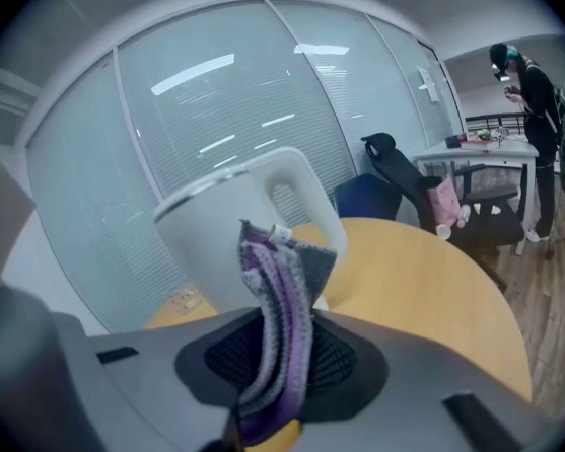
**How far back from the lens is point [188, 118]? Reply in plain English.**
It's roughly 61.5cm from the lens.

**Quick one: depth of the cloth seen at [280, 307]? Reply in plain English.**
It's about 8.3cm away.

**As seen in the photo, which lies farther from the camera: point [271, 159] or point [183, 151]? Reply in plain English.**
The farther one is point [183, 151].

**Estimate the real-world distance between point [188, 118] and the cloth seen at [280, 307]. Reply in plain English.**
About 92.8cm apart.

